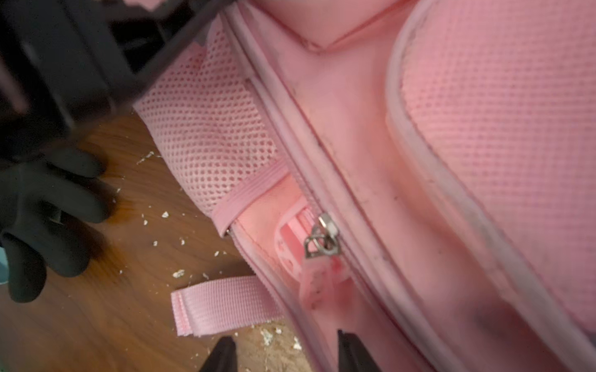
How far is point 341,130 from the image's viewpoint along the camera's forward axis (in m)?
0.110

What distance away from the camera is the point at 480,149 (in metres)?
0.091

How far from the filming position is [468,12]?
9.9 centimetres

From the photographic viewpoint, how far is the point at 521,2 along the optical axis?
0.097 meters

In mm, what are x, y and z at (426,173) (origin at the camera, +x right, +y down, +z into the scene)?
(40, -4, 96)

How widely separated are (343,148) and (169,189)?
154 millimetres

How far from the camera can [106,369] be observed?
19.4 cm

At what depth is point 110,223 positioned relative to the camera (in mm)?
216

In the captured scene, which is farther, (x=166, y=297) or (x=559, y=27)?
(x=166, y=297)

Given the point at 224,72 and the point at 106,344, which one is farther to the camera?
the point at 106,344

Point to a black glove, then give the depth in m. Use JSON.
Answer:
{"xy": [17, 218], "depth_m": 0.171}

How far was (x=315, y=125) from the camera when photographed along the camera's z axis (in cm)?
11.0

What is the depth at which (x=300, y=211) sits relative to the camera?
0.392 feet

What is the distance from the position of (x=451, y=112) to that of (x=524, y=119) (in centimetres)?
1.9

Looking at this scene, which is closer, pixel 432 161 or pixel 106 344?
pixel 432 161

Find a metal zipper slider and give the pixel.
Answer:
(324, 235)

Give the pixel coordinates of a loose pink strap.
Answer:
(224, 307)

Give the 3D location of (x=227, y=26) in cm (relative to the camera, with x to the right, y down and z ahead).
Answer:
(-2.9, -6.0, 11.1)

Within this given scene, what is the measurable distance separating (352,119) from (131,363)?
0.220 m

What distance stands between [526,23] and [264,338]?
17.9 cm
